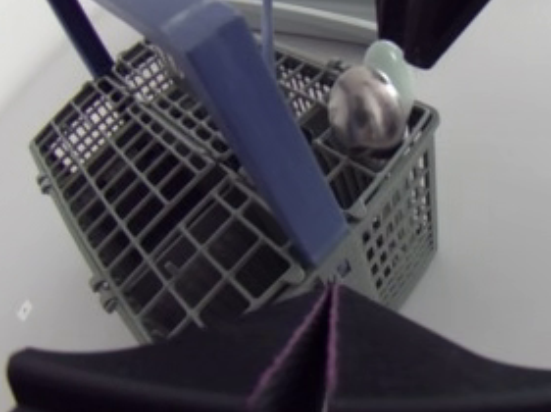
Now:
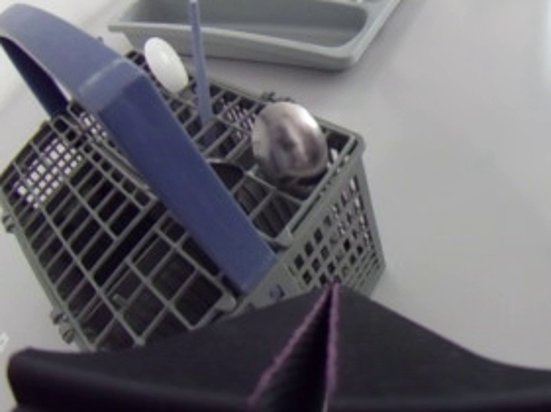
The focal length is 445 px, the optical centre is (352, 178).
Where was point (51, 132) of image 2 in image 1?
[95, 93]
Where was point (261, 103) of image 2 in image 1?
[327, 71]
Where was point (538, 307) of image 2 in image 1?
out of view
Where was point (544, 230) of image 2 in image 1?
out of view
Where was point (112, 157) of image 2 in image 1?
[164, 119]
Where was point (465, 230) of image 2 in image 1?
[514, 213]
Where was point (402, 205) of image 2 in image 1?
[452, 184]
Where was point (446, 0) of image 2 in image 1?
out of view
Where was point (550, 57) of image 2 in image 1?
out of view
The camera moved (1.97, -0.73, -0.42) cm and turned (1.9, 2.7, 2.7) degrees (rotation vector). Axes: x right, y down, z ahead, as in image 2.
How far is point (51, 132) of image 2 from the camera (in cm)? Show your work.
Match in image 1: (95, 93)
Lens distortion: too large to triangulate
Estimated depth ~ 25.0 cm
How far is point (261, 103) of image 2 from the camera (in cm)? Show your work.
Match in image 1: (327, 71)
Lens distortion: small
Without the rotation = (327, 71) rotated by (-1.9, -2.7, -2.7) degrees = (302, 88)
Parallax in x = 302 - 261 = 41 px
Pixels from centre = 302 - 352 = -50 px
Depth = (focal length * move right - pixels from centre * move ahead) / parallax = (445 * 1.97 - (-50) * (-0.42)) / 41 = (876.65 - 21) / 41 = 855.65 / 41 = 20.9 cm
